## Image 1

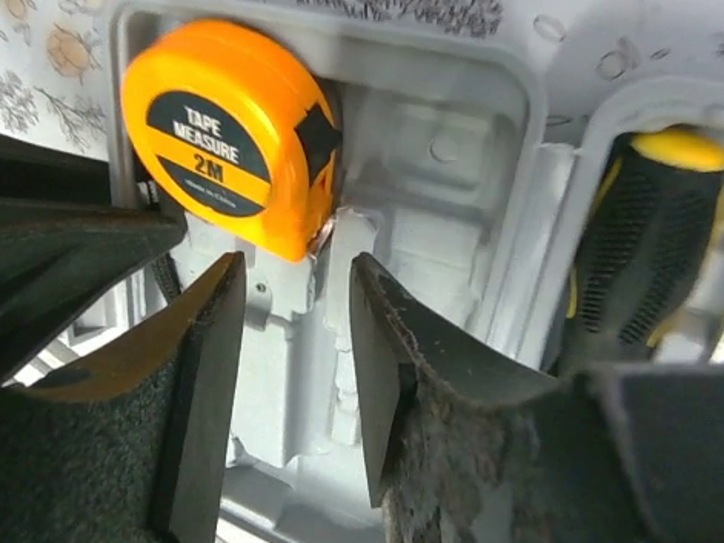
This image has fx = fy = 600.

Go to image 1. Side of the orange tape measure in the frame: left.
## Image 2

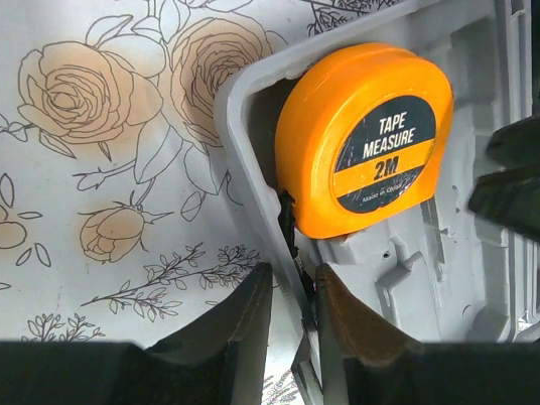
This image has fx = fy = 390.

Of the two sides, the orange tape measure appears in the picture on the right.
